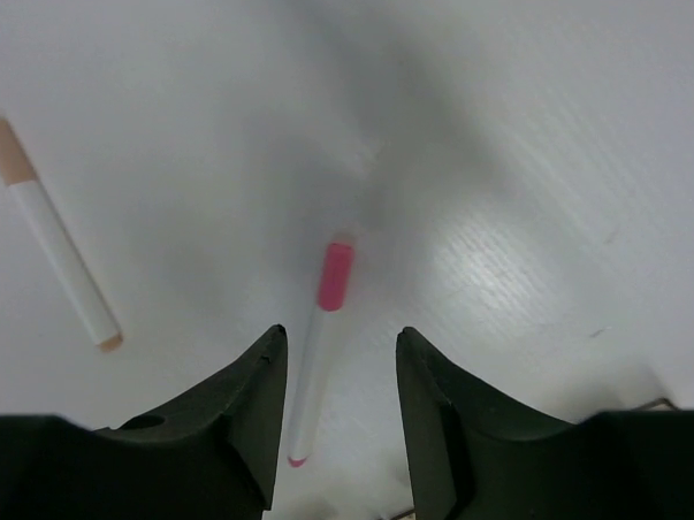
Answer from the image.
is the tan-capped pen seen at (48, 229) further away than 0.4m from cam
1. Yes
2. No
2
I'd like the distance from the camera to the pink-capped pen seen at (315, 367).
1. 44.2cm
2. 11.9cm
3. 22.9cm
3
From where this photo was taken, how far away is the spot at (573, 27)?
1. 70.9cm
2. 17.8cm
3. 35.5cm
2
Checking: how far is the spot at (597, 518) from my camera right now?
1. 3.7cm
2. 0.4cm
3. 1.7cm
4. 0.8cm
1
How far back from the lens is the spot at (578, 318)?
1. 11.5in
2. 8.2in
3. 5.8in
2
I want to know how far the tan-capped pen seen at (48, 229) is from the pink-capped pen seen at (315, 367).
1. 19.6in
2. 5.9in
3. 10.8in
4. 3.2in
2
